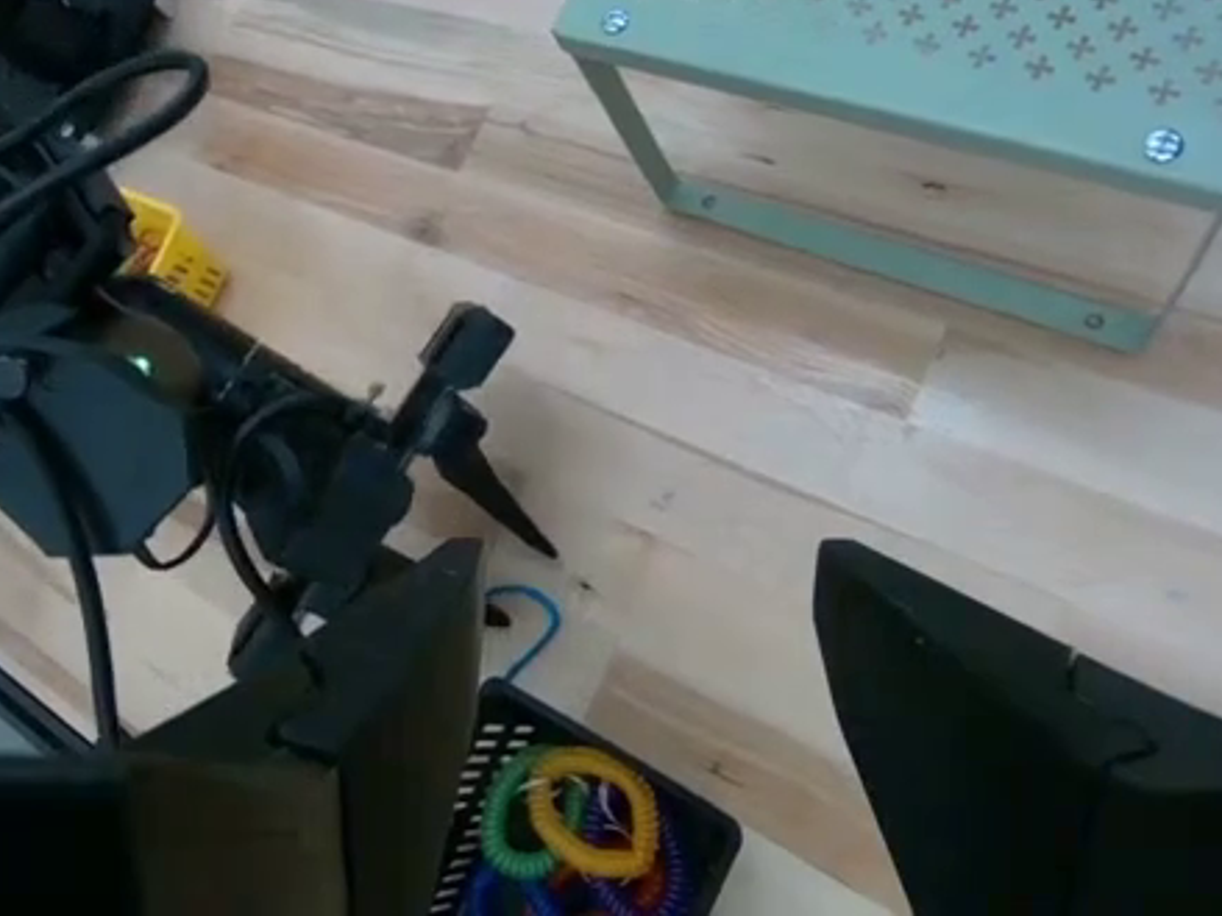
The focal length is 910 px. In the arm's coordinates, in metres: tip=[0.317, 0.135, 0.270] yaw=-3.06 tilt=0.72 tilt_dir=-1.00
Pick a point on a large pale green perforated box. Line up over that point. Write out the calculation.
Large pale green perforated box: at (1075, 43)
Where the gripper would land: (865, 635)
Offset right in the picture ~ 0.081 m
Offset up in the picture ~ 0.157 m
Picture right, in the arm's axes = (cos(yaw), sin(yaw)) = (cos(-3.06), sin(-3.06)) = (-0.997, -0.082)
Picture up, in the arm's axes = (-sin(yaw), cos(yaw)) = (0.082, -0.997)
Move = offset right * picture right + offset up * picture up = 0.081 * (-0.997, -0.082) + 0.157 * (0.082, -0.997) = (-0.068, -0.163) m
New position = tip + move = (0.317, 0.135) + (-0.068, -0.163) = (0.249, -0.028) m
Length of the move = sqrt((-0.068)**2 + (-0.163)**2) = 0.177 m
Lined up before moving (within 0.02 m)? 0.177 >= 0.02, so no
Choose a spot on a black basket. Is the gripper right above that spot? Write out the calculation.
Black basket: at (519, 722)
Where the gripper would land: (865, 635)
Offset right in the picture ~ -0.139 m
Offset up in the picture ~ -0.035 m
Picture right, in the arm's axes = (cos(yaw), sin(yaw)) = (cos(-3.06), sin(-3.06)) = (-0.997, -0.082)
Picture up, in the arm's axes = (-sin(yaw), cos(yaw)) = (0.082, -0.997)
Move = offset right * picture right + offset up * picture up = -0.139 * (-0.997, -0.082) + (-0.035) * (0.082, -0.997) = (0.136, 0.046) m
New position = tip + move = (0.317, 0.135) + (0.136, 0.046) = (0.453, 0.181) m
Length of the move = sqrt(0.136**2 + 0.046**2) = 0.144 m
Lined up (within 0.02 m)? 0.144 >= 0.02, so no
